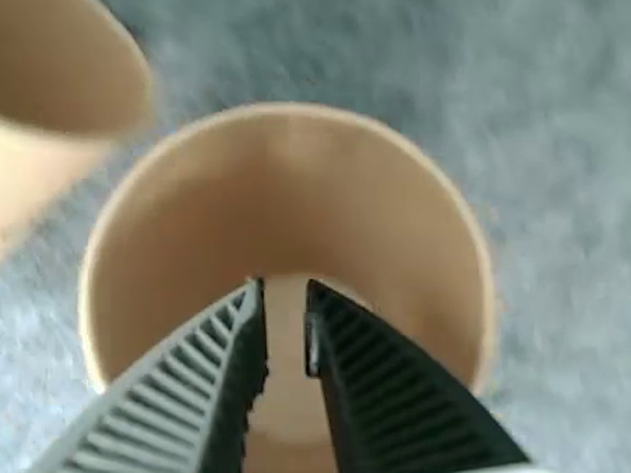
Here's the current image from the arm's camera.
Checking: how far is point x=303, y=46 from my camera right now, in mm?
189
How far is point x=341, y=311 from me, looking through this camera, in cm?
12.0
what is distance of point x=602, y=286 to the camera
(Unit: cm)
20.6
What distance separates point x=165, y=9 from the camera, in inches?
7.4
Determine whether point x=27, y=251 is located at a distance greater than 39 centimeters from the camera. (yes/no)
no
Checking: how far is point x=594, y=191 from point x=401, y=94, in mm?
67
